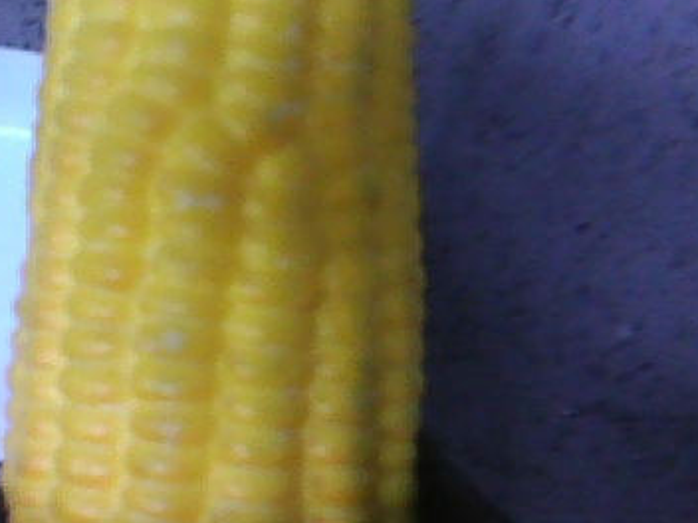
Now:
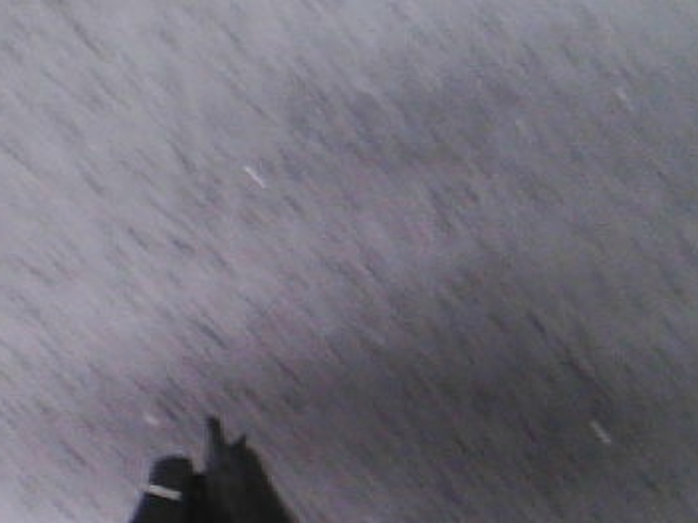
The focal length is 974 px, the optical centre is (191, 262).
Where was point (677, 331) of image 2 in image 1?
out of view
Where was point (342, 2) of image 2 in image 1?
out of view
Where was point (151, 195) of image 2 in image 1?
out of view
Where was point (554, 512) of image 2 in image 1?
out of view
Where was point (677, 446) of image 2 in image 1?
out of view
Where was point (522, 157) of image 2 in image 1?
out of view
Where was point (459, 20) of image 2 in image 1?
out of view
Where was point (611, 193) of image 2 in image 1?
out of view
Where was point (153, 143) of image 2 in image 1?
out of view
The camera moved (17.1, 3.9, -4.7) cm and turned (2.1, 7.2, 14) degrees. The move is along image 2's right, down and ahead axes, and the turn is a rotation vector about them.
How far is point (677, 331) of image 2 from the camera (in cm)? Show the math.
Same point in image 1: out of view, so can't triangulate
Depth ≈ 24.7 cm
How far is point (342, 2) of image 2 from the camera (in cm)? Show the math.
Same point in image 1: out of view, so can't triangulate
Depth ≈ 26.3 cm
